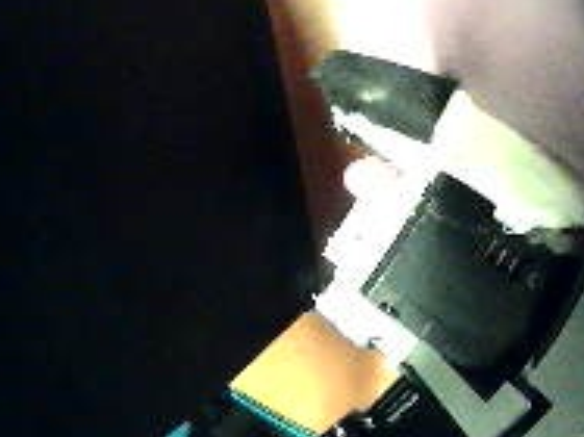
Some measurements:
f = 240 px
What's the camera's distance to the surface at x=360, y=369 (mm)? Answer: 137 mm
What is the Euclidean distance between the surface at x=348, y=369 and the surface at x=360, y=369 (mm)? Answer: 11 mm
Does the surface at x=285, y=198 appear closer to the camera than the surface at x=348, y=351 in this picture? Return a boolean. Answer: true
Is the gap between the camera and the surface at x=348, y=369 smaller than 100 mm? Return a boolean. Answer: false
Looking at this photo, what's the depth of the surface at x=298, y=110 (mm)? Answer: 114 mm
